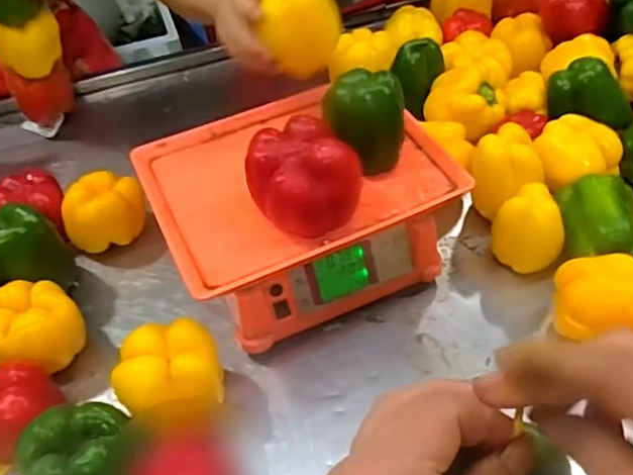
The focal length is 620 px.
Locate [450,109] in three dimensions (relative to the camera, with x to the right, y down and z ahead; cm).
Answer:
(17.5, -16.6, 80.1)

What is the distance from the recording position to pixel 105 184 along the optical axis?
2.458 ft

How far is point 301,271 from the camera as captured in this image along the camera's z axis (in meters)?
0.615

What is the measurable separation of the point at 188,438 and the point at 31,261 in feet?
0.869

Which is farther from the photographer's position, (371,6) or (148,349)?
(371,6)

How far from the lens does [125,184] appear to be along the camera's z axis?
2.442 feet

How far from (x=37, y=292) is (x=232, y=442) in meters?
0.246

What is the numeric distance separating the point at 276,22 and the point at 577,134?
365 mm

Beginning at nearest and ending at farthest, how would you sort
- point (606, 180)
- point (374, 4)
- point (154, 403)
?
point (154, 403) → point (606, 180) → point (374, 4)

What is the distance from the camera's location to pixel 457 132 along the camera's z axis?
752mm

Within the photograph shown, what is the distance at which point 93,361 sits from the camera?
2.182 ft

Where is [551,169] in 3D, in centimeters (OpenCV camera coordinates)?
(27.5, -8.0, 70.9)

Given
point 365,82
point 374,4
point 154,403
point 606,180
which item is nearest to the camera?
point 154,403

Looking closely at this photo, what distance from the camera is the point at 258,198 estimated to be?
58.0 centimetres

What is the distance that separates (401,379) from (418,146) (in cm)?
25.2

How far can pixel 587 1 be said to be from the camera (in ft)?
2.772

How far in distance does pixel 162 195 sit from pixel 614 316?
1.518 ft

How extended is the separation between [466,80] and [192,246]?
1.380ft

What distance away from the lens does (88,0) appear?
229.8 cm

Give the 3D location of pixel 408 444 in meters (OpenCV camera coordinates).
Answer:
(0.034, 0.077, 0.227)

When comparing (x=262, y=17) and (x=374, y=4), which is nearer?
(x=262, y=17)

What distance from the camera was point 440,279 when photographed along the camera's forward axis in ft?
2.303

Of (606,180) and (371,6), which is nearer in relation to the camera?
(606,180)
